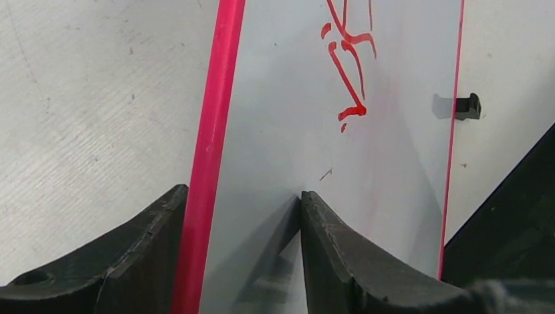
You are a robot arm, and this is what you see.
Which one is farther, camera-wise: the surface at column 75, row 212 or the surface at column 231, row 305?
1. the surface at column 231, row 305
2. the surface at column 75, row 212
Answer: 2
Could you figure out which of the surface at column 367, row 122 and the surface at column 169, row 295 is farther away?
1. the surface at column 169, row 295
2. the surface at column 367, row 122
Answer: 2
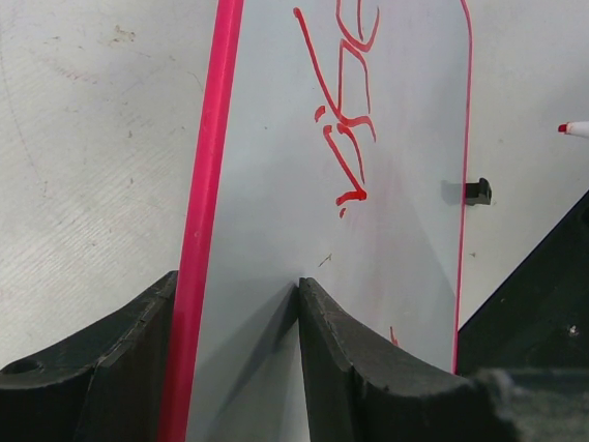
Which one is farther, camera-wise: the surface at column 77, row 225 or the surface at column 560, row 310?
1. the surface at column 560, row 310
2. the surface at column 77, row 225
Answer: 1
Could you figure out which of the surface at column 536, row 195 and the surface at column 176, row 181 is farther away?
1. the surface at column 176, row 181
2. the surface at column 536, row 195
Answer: 2
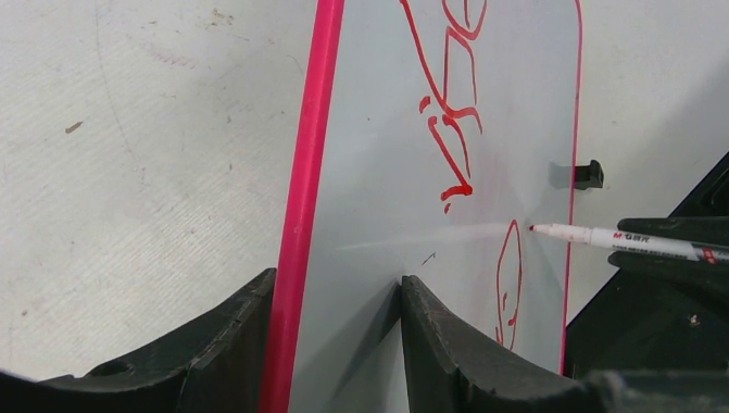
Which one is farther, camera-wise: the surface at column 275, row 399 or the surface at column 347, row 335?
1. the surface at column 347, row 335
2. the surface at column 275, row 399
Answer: 1
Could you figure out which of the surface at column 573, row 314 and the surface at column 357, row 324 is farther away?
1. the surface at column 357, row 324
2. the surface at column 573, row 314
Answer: 2
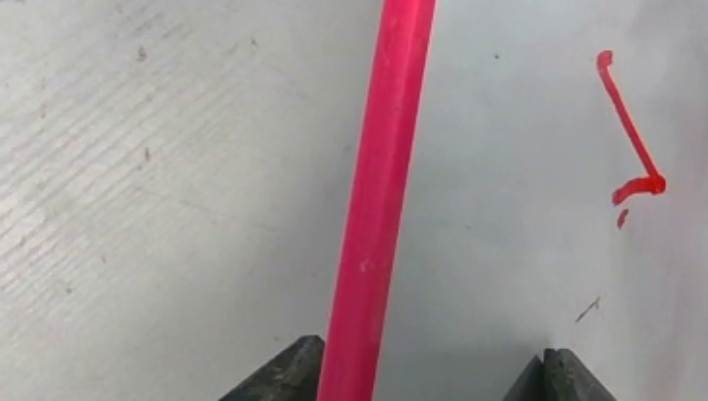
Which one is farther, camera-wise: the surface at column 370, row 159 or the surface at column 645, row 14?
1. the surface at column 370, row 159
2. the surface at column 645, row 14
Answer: 2
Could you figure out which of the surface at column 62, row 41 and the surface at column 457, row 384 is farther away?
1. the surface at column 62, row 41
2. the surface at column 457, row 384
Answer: 1
